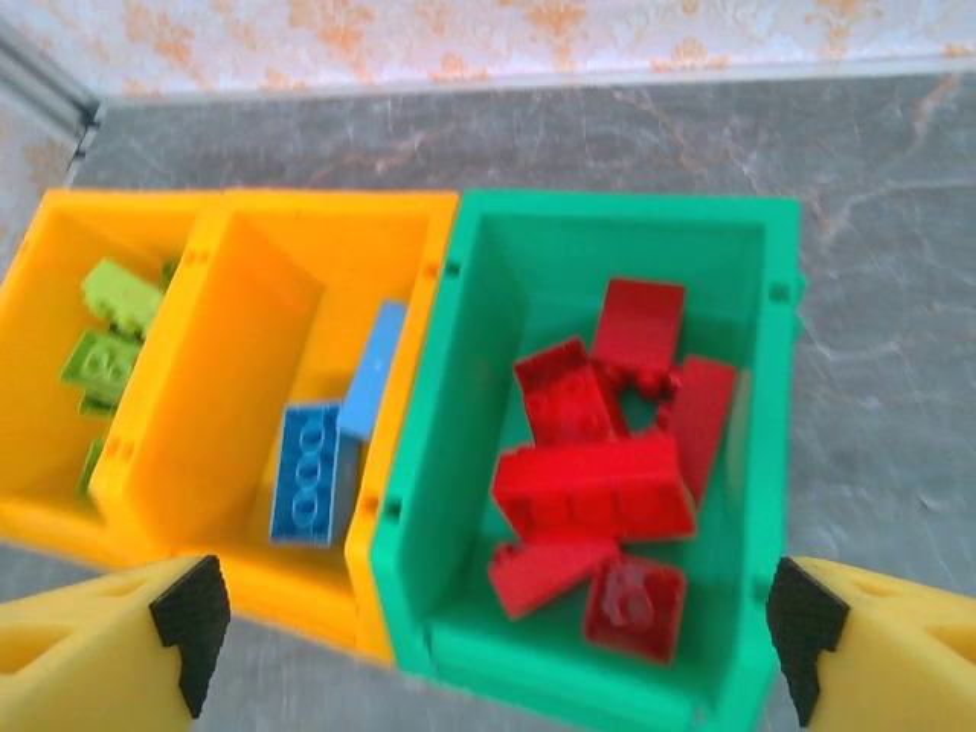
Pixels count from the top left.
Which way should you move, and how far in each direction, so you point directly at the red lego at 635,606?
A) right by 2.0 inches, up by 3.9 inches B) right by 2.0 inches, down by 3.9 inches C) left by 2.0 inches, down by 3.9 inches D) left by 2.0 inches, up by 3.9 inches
B

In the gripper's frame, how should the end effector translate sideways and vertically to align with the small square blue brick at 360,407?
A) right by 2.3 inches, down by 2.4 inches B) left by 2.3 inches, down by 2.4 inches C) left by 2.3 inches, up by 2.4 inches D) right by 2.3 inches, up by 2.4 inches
B

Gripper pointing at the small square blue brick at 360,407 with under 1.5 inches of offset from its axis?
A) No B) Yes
A

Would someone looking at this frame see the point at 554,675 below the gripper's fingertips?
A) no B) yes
B

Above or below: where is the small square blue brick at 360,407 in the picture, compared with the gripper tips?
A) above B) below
A

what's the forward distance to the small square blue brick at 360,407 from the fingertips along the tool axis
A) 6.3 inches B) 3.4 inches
A

